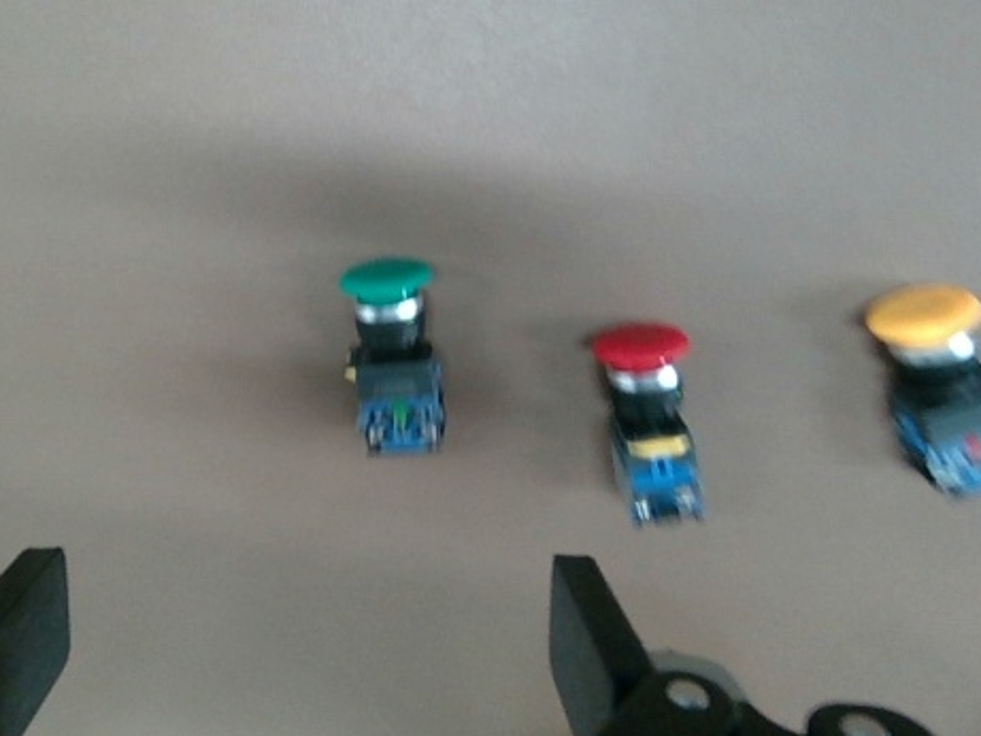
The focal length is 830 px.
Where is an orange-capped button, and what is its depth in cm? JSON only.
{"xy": [945, 381], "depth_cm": 32.6}
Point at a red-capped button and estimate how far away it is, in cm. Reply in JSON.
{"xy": [650, 413], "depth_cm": 33.6}
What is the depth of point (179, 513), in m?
0.391
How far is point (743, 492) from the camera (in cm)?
36.6
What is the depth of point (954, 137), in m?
0.327
